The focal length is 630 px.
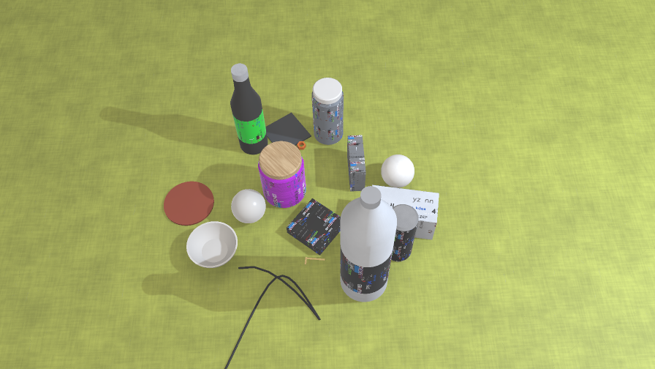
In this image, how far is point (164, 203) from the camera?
1.257 meters

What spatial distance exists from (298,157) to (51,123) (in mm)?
592

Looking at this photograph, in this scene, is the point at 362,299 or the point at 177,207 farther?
the point at 177,207

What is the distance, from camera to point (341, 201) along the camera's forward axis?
1.258 meters

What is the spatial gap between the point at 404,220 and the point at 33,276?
706 mm

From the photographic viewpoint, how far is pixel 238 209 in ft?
3.897

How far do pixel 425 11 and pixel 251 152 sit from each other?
0.578m

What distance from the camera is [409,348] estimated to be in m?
1.101

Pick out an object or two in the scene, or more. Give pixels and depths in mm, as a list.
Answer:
- box (356,162): 1219 mm
- ball (248,206): 1184 mm
- bottle (366,245): 948 mm
- bowl (212,244): 1208 mm

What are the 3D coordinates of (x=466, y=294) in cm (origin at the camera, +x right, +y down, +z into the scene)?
(25.4, 20.2, 115.1)

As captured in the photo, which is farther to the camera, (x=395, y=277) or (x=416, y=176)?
(x=416, y=176)

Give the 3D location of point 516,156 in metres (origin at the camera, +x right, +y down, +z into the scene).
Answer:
(0.394, -0.059, 1.307)

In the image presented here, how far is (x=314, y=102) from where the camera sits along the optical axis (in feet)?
4.012

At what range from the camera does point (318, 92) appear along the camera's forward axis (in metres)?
1.210

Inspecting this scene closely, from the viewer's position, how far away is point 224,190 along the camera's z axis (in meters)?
1.276

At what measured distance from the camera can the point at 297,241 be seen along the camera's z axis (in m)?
1.213

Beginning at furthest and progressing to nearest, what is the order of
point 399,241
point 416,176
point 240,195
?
point 416,176 → point 240,195 → point 399,241

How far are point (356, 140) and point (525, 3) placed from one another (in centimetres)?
63.2
